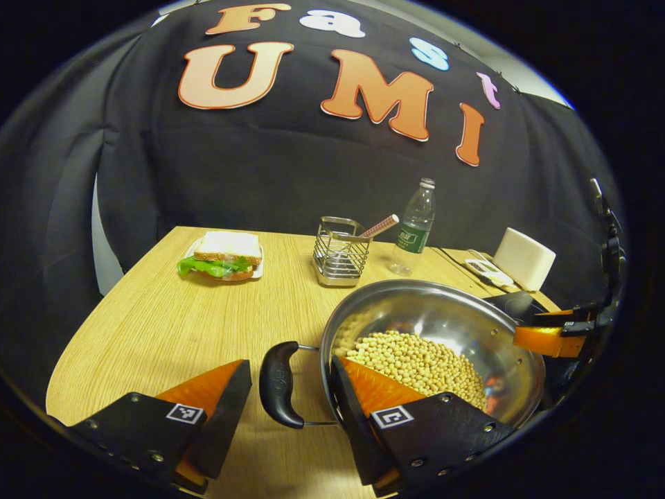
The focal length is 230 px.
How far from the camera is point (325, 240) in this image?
41.5 cm

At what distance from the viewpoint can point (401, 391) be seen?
97 millimetres

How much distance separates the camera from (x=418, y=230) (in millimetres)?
438

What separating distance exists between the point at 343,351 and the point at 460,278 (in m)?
0.446

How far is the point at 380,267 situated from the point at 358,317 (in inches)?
10.88

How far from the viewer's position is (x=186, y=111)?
404 mm

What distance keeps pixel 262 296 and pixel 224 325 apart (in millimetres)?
83

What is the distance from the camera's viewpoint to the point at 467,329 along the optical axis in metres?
0.253

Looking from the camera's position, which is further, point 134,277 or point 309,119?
point 309,119

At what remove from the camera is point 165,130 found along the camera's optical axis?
0.413 metres

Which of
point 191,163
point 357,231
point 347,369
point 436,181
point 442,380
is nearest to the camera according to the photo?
point 347,369

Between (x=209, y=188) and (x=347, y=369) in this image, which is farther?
(x=209, y=188)

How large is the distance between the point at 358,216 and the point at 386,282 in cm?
48.2

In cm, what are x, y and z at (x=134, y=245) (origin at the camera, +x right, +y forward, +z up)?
(-62.0, 49.7, 1.8)

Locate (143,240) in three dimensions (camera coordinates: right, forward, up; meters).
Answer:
(-0.604, 0.523, 0.039)

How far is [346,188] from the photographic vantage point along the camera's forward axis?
64.8cm

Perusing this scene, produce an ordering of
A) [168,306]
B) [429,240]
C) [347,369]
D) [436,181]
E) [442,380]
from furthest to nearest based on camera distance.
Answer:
1. [429,240]
2. [436,181]
3. [168,306]
4. [442,380]
5. [347,369]

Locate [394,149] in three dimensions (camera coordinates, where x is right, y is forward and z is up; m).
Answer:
(0.208, 0.614, 0.351)

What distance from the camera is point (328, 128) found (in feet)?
1.773

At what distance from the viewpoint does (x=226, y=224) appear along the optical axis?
2.029 feet

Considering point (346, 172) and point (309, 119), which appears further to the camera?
point (346, 172)

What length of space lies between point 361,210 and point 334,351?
57.5cm

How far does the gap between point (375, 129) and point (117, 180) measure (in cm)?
79.1
